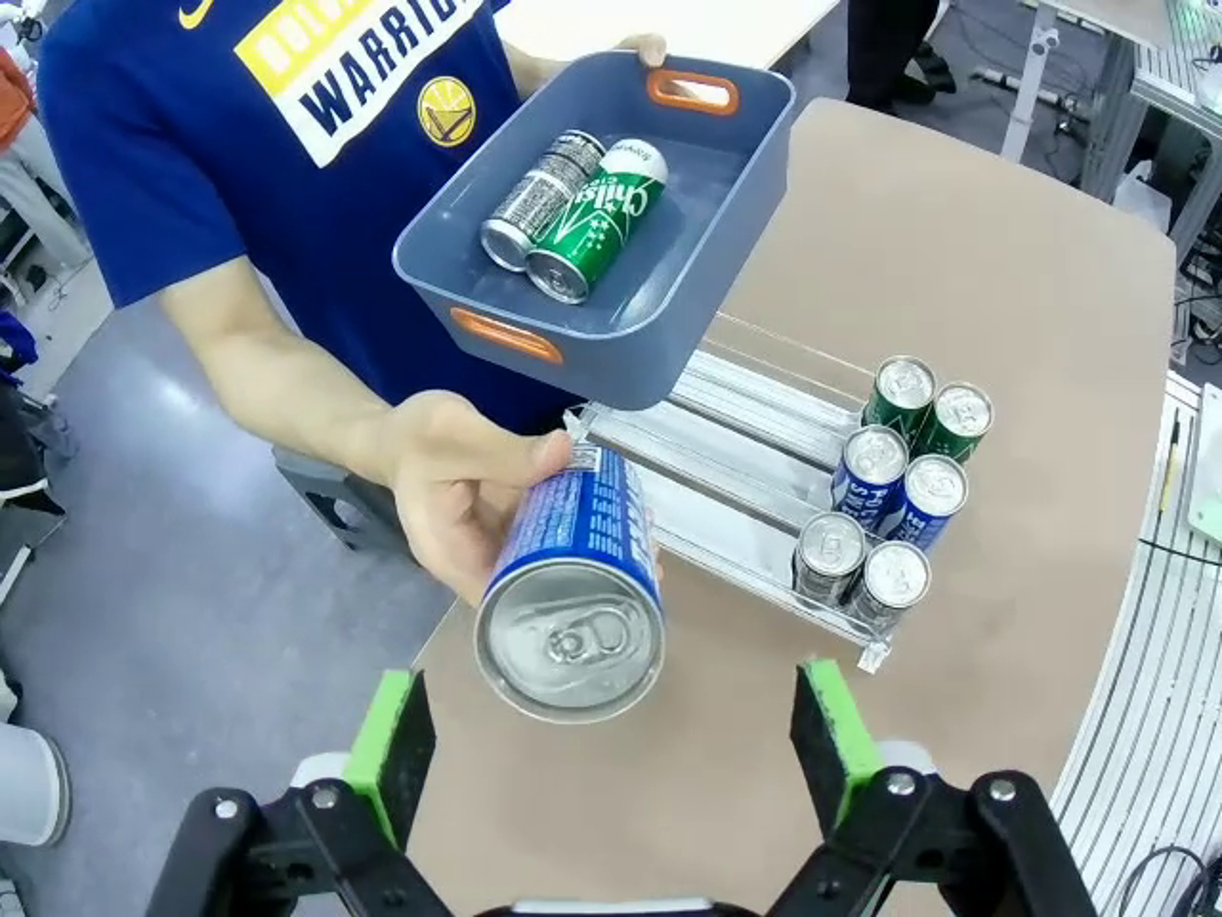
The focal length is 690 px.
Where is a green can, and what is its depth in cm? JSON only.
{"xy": [583, 239], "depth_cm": 44.9}
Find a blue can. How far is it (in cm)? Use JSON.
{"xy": [871, 467], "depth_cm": 50.6}
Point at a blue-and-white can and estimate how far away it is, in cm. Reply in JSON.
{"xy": [930, 495], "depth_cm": 48.7}
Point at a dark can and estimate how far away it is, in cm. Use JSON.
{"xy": [575, 153], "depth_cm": 48.6}
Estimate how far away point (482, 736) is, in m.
0.601
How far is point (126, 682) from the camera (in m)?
1.621
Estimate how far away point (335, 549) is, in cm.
173.2
